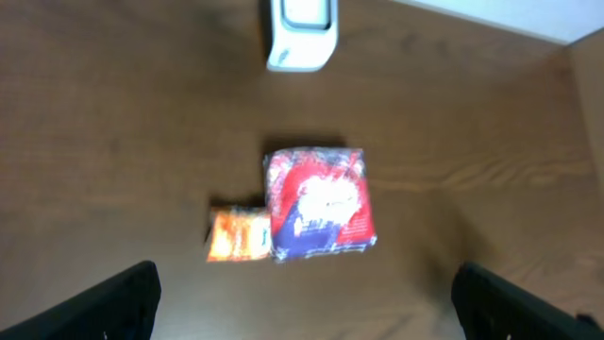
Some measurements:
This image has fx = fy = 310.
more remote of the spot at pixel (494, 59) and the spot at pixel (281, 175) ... The spot at pixel (494, 59)
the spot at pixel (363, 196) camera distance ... 379 mm
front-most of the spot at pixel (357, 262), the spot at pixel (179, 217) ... The spot at pixel (179, 217)
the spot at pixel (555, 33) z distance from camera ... 722 mm
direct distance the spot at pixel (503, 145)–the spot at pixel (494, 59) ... 188 mm
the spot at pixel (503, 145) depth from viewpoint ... 600 mm
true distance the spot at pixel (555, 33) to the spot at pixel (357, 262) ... 753 mm
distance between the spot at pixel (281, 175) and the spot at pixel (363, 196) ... 108 mm
